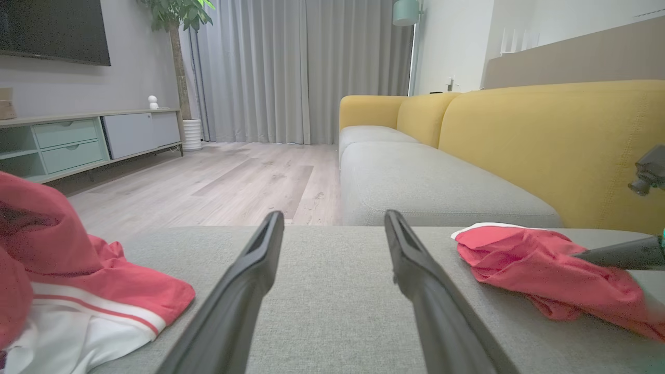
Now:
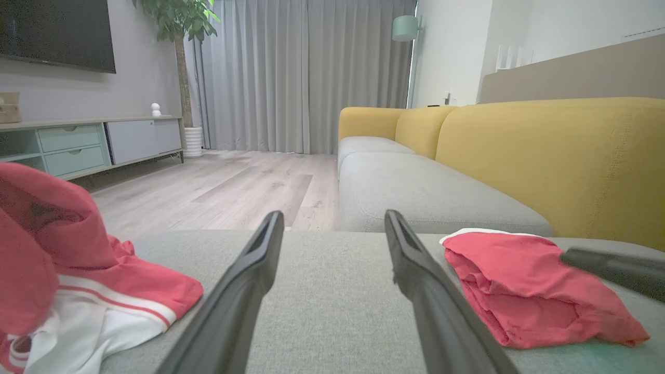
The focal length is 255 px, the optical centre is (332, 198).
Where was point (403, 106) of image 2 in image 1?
[405, 93]
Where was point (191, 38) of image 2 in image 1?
[186, 28]
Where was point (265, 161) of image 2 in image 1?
[265, 153]
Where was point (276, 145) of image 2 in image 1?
[276, 136]
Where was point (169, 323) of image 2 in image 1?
[158, 331]
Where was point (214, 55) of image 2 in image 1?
[211, 45]
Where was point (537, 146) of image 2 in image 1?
[545, 132]
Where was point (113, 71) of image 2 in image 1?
[108, 64]
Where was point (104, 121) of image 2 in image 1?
[100, 115]
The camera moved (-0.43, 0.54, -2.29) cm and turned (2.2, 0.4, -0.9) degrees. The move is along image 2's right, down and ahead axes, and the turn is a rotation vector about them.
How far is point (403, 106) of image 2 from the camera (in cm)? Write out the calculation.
Match in image 1: (405, 93)
Lens distortion: small
Without the rotation = (405, 93) rotated by (-2.2, -0.4, 0.9) degrees = (404, 106)
Shift in x = 404 - 403 = 1 px, too small to triangulate
Estimated depth ≈ 365.2 cm
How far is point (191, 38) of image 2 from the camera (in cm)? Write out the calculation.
Match in image 1: (186, 28)
Lens distortion: small
Without the rotation = (186, 28) rotated by (-2.2, -0.4, 0.9) degrees = (190, 39)
Shift in x = 190 - 191 = -1 px, too small to triangulate
Estimated depth ≈ 277.9 cm
